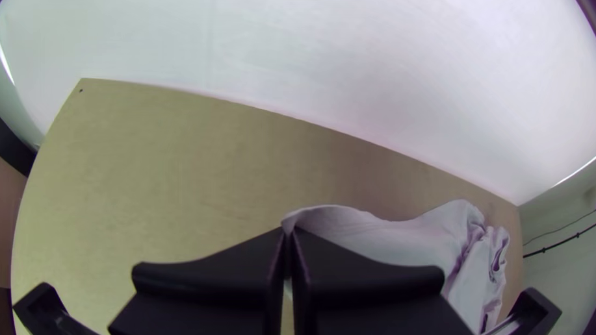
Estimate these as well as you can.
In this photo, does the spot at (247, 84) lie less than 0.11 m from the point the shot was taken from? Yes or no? no
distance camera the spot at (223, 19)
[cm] It's 18.9 cm away.
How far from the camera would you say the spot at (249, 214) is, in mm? Maybe 227 mm.
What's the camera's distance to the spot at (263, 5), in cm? Somewhere near 17.7 cm.
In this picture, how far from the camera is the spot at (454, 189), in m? It's about 0.367 m away.
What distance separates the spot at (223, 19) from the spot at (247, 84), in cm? Roughly 9.4 cm.
